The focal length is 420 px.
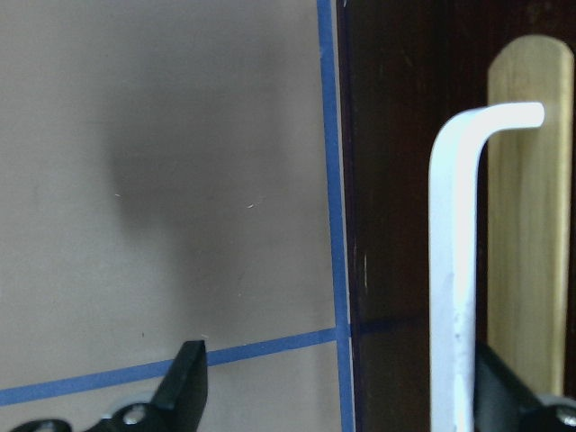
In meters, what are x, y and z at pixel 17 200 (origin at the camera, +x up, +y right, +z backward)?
(0.009, -0.158, -0.238)

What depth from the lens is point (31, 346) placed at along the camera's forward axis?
250 millimetres

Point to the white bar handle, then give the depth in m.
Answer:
(451,270), 0.130 m

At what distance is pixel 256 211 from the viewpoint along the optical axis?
27.7 centimetres

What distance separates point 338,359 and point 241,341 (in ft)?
0.24

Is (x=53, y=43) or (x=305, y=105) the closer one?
(x=53, y=43)

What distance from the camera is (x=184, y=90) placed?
0.26 meters

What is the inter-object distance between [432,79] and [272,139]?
0.375 ft

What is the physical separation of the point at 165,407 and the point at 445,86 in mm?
163

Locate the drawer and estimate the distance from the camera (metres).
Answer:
(396, 181), 0.229 metres

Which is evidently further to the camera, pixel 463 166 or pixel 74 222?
pixel 74 222

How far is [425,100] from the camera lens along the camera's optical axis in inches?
7.77

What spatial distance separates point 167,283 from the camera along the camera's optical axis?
26.7cm

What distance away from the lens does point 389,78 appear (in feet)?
0.73

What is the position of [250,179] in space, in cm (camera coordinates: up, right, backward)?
(2.3, -2.9, -27.3)

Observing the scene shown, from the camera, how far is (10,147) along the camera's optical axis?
23.3cm

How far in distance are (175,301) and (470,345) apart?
19.2 cm

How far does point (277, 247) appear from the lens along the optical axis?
284 millimetres

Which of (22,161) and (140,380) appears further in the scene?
(140,380)
